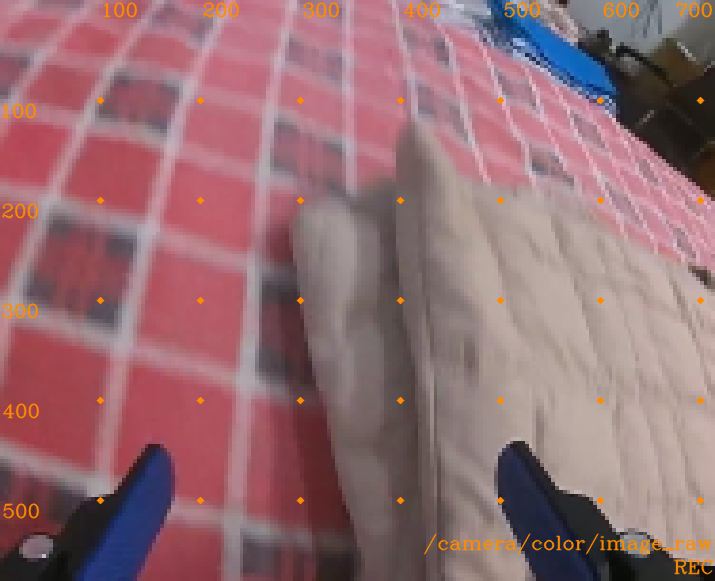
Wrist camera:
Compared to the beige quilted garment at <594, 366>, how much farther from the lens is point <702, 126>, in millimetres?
1499 mm more distance.
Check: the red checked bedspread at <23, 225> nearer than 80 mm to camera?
no
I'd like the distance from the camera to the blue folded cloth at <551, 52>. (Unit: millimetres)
I'd say 1250 mm.
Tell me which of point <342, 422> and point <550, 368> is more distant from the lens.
Point <550, 368> is farther.
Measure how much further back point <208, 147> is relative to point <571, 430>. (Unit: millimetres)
It's 33 mm deeper.
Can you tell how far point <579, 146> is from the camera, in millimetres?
About 380 mm from the camera.
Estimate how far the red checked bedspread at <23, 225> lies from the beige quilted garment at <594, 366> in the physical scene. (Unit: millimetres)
It's about 256 mm.
